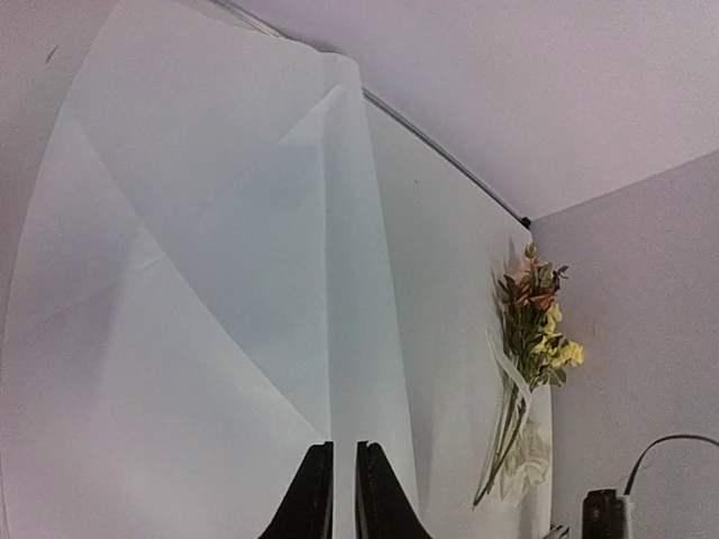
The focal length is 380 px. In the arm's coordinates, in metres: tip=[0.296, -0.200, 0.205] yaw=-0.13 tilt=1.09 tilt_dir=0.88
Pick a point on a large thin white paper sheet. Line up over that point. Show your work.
Large thin white paper sheet: at (200, 330)
Where the gripper would land: (145, 419)
Gap right in the image ≈ 0.037 m
Gap up in the image ≈ 0.072 m
Image right, in the arm's axes = (cos(yaw), sin(yaw)) = (cos(-0.13), sin(-0.13)) = (0.992, -0.130)
Image up, in the arm's axes = (-sin(yaw), cos(yaw)) = (0.130, 0.992)
Move = gap right × image right + gap up × image up = 0.037 × (0.992, -0.130) + 0.072 × (0.130, 0.992) = (0.046, 0.067) m
Target = tip + move = (0.296, -0.200) + (0.046, 0.067) = (0.342, -0.133) m
Length of the move = √(0.046² + 0.067²) = 0.081 m
Lined up to begin with (within 0.02 m)? 0.081 ≥ 0.02, so no
